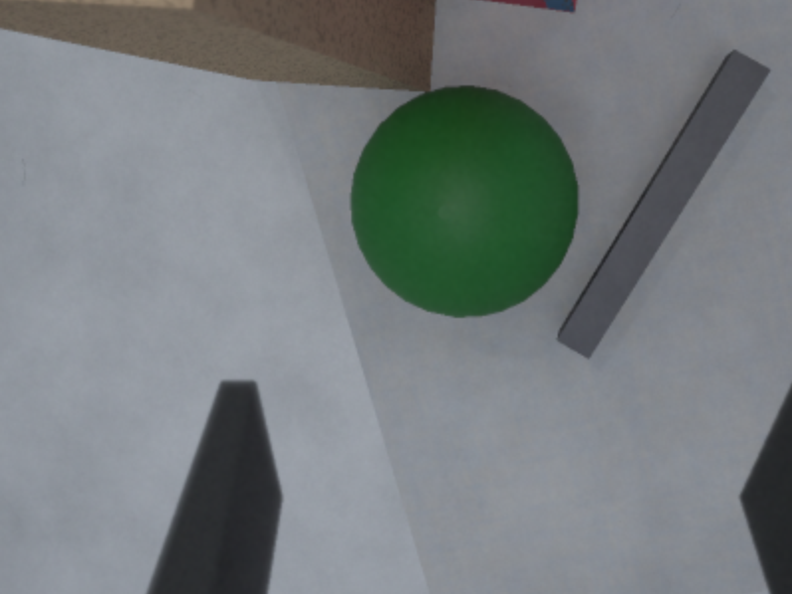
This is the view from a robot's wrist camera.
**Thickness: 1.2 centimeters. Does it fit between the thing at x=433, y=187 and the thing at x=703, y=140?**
yep

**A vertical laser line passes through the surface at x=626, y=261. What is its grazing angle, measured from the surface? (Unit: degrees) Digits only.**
90

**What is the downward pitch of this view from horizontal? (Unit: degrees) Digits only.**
73

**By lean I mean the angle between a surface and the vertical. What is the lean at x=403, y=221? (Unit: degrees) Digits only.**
68

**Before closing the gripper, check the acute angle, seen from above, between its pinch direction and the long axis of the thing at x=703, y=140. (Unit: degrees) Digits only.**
62

